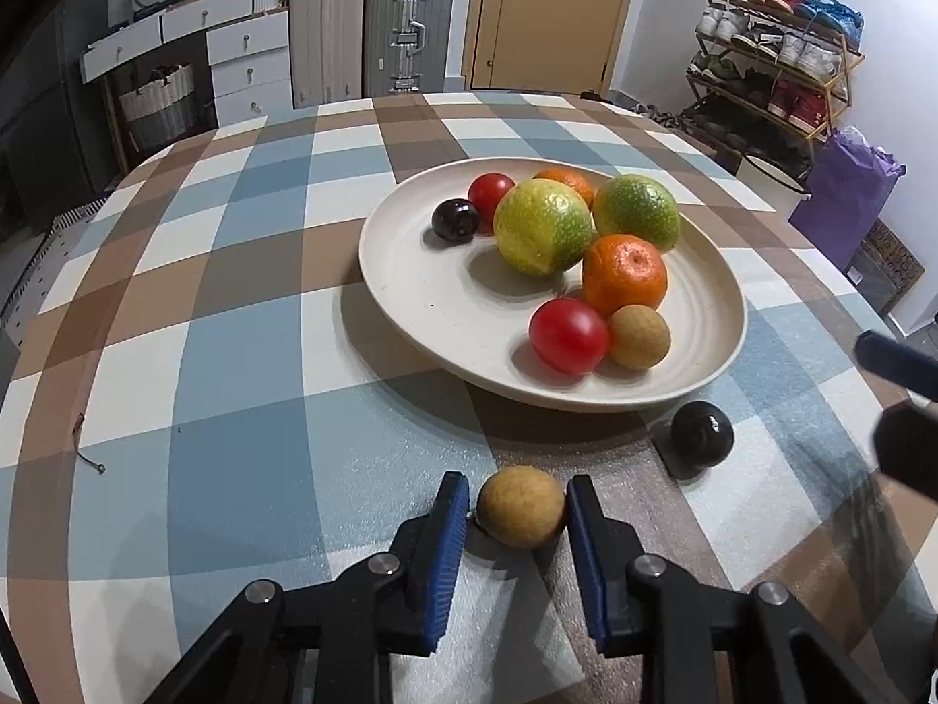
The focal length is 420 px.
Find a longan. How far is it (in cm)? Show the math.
Location: (522, 506)
Opposite edges: (482, 486), (561, 526)
Size in pixels = √((561 - 482)² + (526 - 486)²) = 89 px
Real size ≈ 2.4 cm
Depth = focal length × real size / size in pixels = 420 × 2.4 / 89 = 11.3 cm
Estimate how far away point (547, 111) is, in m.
0.431
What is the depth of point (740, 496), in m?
0.161
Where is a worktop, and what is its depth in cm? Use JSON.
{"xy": [192, 374], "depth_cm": 15.8}
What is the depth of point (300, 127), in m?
0.358
